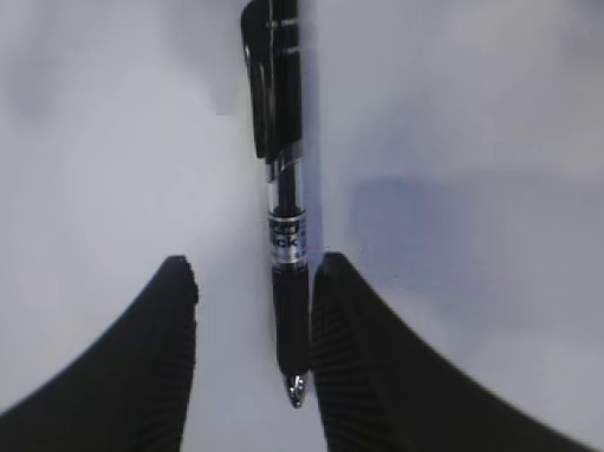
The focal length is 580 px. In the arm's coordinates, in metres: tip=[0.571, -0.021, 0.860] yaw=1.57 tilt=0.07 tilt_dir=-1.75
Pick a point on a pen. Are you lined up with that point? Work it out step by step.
Pen: at (280, 161)
Spot straight below the gripper: (260, 164)
Gap right in the image ≈ 0.006 m
Gap up in the image ≈ 0.002 m
Image right, in the arm's axes = (cos(yaw), sin(yaw)) = (cos(1.57), sin(1.57)) = (0.001, 1.000)
Image up, in the arm's axes = (-sin(yaw), cos(yaw)) = (-1.000, 0.001)
Move = gap right × image right + gap up × image up = 0.006 × (0.001, 1.000) + 0.002 × (-1.000, 0.001) = (-0.002, 0.006) m
New position = tip + move = (0.571, -0.021) + (-0.002, 0.006) = (0.569, -0.015) m
Length of the move = √((-0.002)² + 0.006²) = 0.006 m
Lined up (within 0.02 m)? 0.006 < 0.02, so yes
